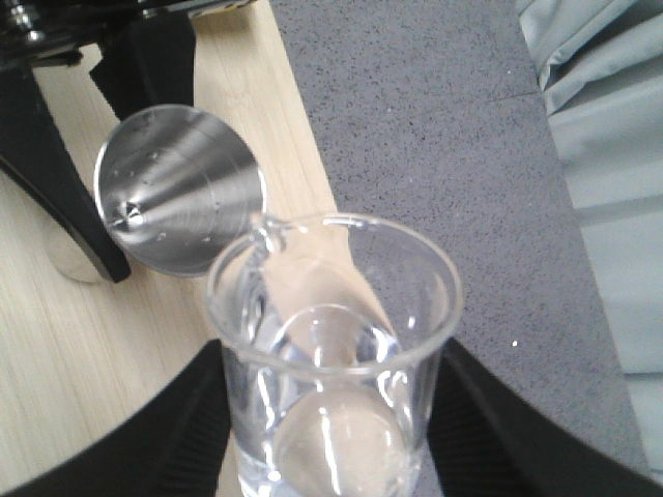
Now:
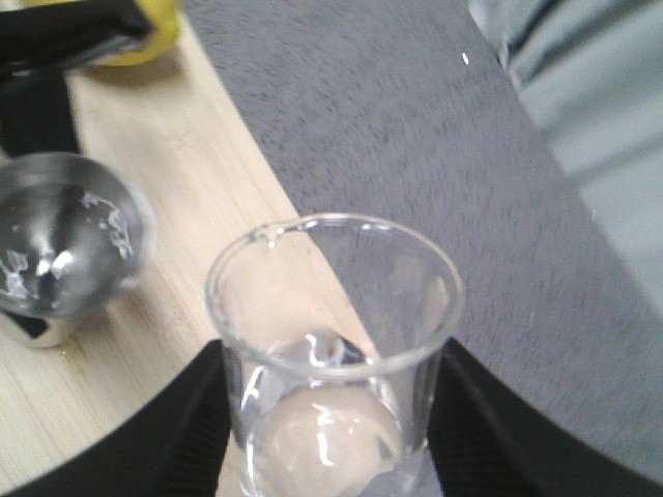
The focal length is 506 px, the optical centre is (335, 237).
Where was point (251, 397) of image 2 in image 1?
moved
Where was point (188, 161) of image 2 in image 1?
[241, 121]
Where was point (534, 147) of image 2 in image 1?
[551, 176]
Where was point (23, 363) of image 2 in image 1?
[53, 293]
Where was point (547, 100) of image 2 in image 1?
[575, 134]
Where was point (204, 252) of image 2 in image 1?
hidden
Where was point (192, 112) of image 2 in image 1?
[253, 72]
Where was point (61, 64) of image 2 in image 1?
moved
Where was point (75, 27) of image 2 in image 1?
moved
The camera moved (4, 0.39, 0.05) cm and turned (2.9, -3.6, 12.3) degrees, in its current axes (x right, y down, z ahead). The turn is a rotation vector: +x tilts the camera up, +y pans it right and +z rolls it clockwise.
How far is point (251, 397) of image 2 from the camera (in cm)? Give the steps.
Match in image 1: it moved, so can't triangulate
Depth ≈ 12.7 cm
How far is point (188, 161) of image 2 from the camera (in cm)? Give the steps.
Match in image 1: (241, 121)
Lens distortion: small
Without the rotation = (241, 121) rotated by (-2.9, 3.6, -12.3) degrees = (255, 167)
Shift in x = 255 - 188 = 67 px
Pixels from centre = 255 - 335 = -80 px
Depth = (focal length · move right - pixels from centre · move ahead) / shift = (506 · 4 - (-80) · 0.05) / 67 = (2024 - (-4)) / 67 = 2028 / 67 = 30.3 cm
